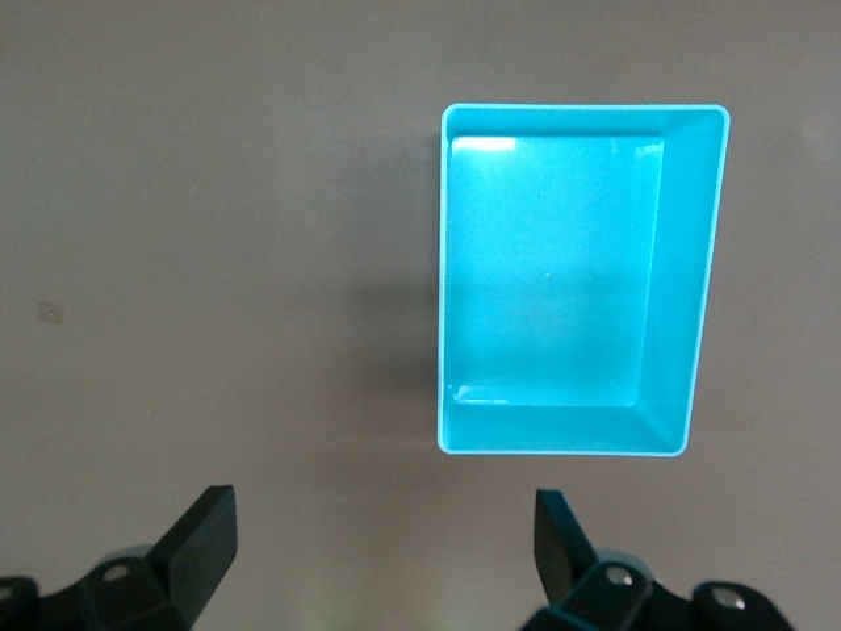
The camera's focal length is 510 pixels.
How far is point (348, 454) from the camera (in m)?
0.61
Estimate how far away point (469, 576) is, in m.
0.64
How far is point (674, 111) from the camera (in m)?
0.41
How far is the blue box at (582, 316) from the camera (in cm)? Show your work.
Actual size ≈ 31.5 cm
Edges: (581, 454), (585, 107)
Size in pixels = √((585 − 581)² + (454 − 107)²) = 347 px
Depth = focal length × actual size / size in pixels = 510 × 31.5 / 347 = 46.3 cm
